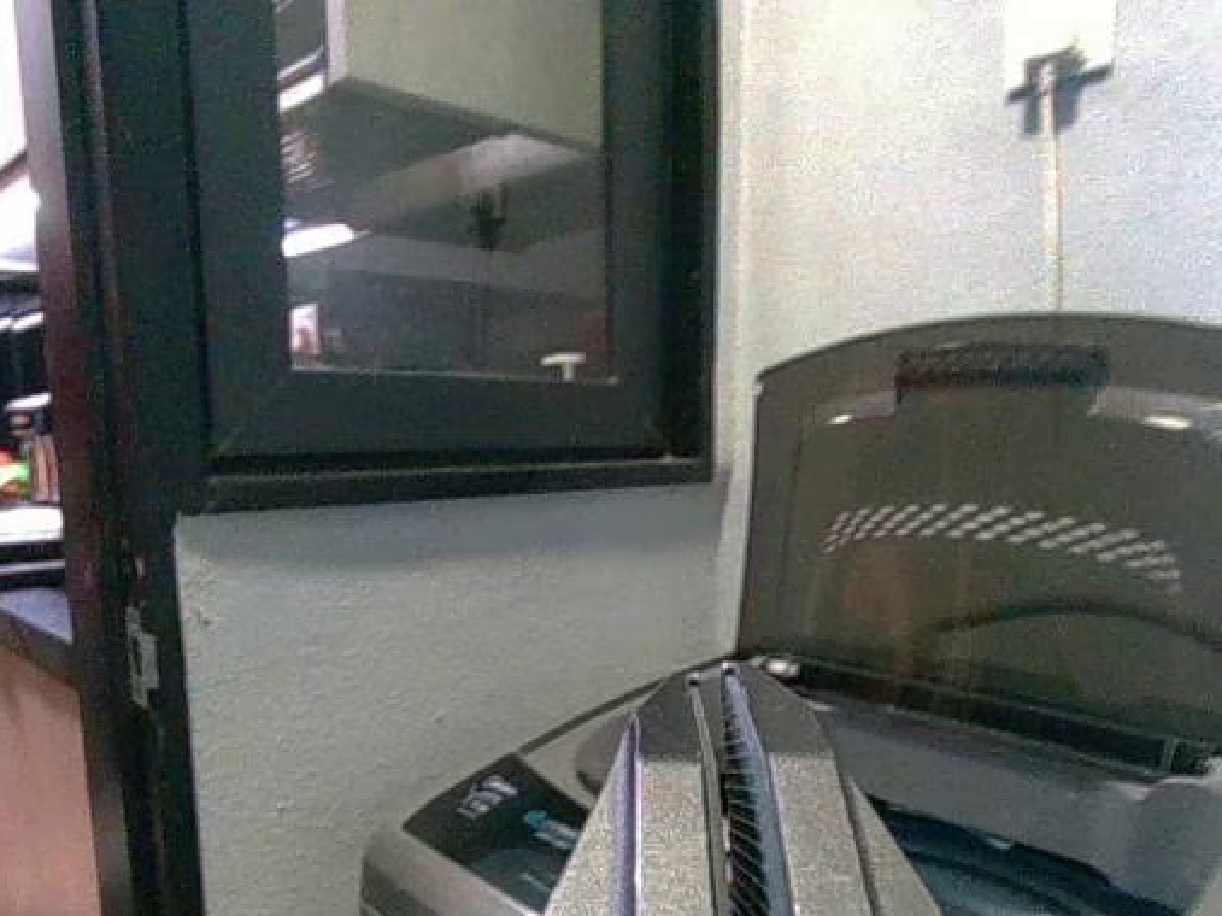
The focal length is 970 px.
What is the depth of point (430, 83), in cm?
86.1
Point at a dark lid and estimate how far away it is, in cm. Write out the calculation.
Position in the image: (1064, 512)
Opposite edges: (1009, 703), (1065, 317)
Span in the image = sqrt((1065 - 1009)**2 + (703 - 317)**2) = 390 px
Real span ~ 27.3 cm
Depth = focal length * real span / span in the image = 970 * 27.3 / 390 = 67.9 cm
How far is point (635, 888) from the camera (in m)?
0.078
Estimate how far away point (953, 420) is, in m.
0.710
